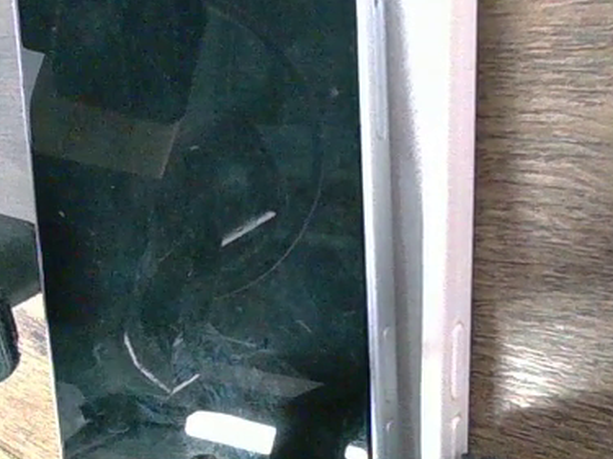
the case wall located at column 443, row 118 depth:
8.1 centimeters.
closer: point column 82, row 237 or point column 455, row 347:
Point column 455, row 347.
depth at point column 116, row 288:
11.6 centimeters.
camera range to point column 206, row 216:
10.1 centimeters.
